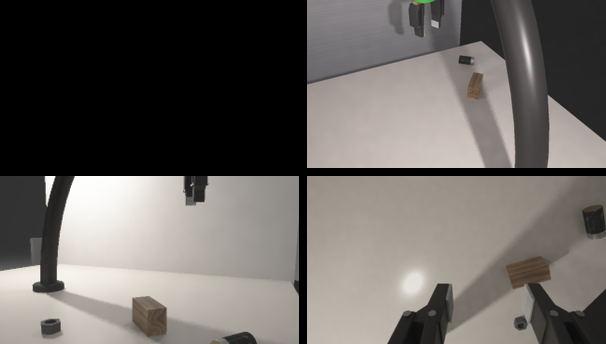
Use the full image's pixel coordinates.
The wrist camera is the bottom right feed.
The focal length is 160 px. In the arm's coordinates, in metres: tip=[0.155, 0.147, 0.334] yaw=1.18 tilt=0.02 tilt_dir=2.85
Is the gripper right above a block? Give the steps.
Block: at (528, 272)
Going straight down, the gripper lands at: (479, 223)
Gap right in the image ≈ 0.101 m
Gap up in the image ≈ -0.096 m
Image right, in the arm's axes = (cos(yaw), sin(yaw)) = (cos(1.18), sin(1.18)) = (0.381, 0.925)
Image up, in the arm's axes = (-sin(yaw), cos(yaw)) = (-0.925, 0.381)
Move = gap right * image right + gap up * image up = 0.101 * (0.381, 0.925) + (-0.096) * (-0.925, 0.381) = (0.127, 0.057) m
New position = tip + move = (0.155, 0.147) + (0.127, 0.057) = (0.282, 0.204) m
Distance to move = sqrt(0.127^2 + 0.057^2) = 0.139 m
Lined up (within 0.02 m)? 0.139 >= 0.02, so no
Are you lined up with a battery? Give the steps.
Battery: at (594, 222)
Going straight down, the gripper lands at: (479, 223)
Gap right in the image ≈ 0.222 m
Gap up in the image ≈ 0.006 m
Image right, in the arm's axes = (cos(yaw), sin(yaw)) = (cos(1.18), sin(1.18)) = (0.381, 0.925)
Image up, in the arm's axes = (-sin(yaw), cos(yaw)) = (-0.925, 0.381)
Move = gap right * image right + gap up * image up = 0.222 * (0.381, 0.925) + 0.006 * (-0.925, 0.381) = (0.079, 0.208) m
New position = tip + move = (0.155, 0.147) + (0.079, 0.208) = (0.234, 0.355) m
Distance to move = sqrt(0.079^2 + 0.208^2) = 0.222 m
Lined up (within 0.02 m)? 0.222 >= 0.02, so no
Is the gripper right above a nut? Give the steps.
Nut: at (520, 325)
Going straight down, the gripper lands at: (479, 223)
Gap right in the image ≈ 0.115 m
Gap up in the image ≈ -0.295 m
Image right, in the arm's axes = (cos(yaw), sin(yaw)) = (cos(1.18), sin(1.18)) = (0.381, 0.925)
Image up, in the arm's axes = (-sin(yaw), cos(yaw)) = (-0.925, 0.381)
Move = gap right * image right + gap up * image up = 0.115 * (0.381, 0.925) + (-0.295) * (-0.925, 0.381) = (0.317, -0.006) m
New position = tip + move = (0.155, 0.147) + (0.317, -0.006) = (0.472, 0.141) m
Distance to move = sqrt(0.317^2 + (-0.006)^2) = 0.317 m
Lined up (within 0.02 m)? 0.317 >= 0.02, so no
